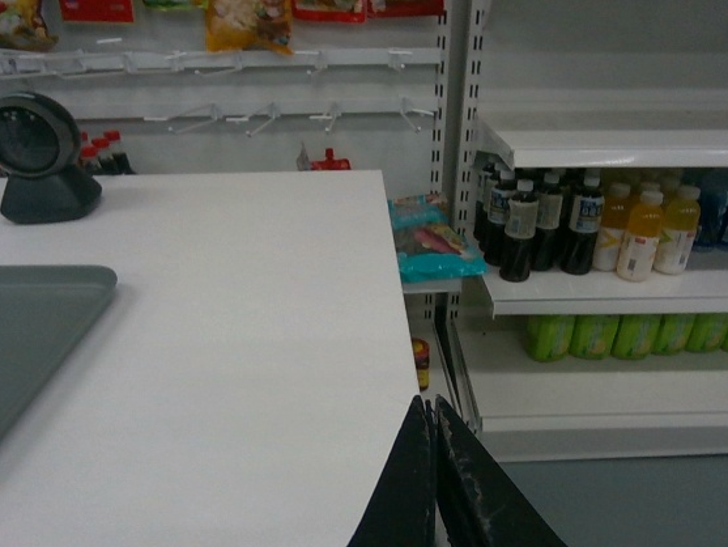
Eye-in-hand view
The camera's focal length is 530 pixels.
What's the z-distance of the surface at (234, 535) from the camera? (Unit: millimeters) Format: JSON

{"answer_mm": 252}

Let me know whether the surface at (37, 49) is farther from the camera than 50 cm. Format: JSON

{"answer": true}

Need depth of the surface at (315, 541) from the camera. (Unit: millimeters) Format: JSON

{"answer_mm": 248}

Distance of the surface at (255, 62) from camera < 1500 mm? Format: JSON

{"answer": true}

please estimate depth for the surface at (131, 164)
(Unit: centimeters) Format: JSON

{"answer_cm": 123.5}

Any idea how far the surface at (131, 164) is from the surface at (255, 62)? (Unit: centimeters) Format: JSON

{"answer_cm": 38.2}

